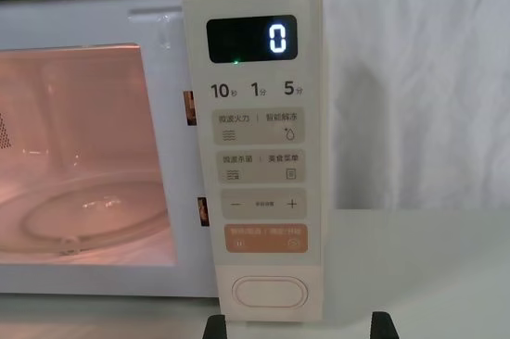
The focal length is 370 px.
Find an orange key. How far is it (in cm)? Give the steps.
Position in the image: (265, 239)
Endpoints: (225, 238), (307, 238)
Span in pixels = 307 − 225 = 82 px
Real span ≈ 5.8 cm
Depth = focal length × real span / span in pixels = 370 × 5.8 / 82 = 26.2 cm
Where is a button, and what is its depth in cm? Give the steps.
Position in the image: (270, 292)
Endpoints: (233, 292), (307, 292)
Span in pixels = 307 − 233 = 74 px
Real span ≈ 5.7 cm
Depth = focal length × real span / span in pixels = 370 × 5.7 / 74 = 28.5 cm
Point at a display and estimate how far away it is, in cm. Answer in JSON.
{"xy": [277, 40], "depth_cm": 21.0}
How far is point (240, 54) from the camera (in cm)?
21.4
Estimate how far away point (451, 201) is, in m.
0.58
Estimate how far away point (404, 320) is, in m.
0.30
